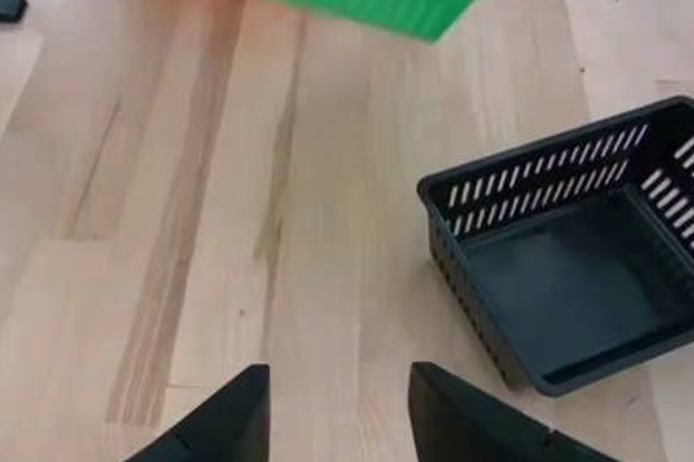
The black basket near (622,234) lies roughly 25.1 centimeters from the fingertips.
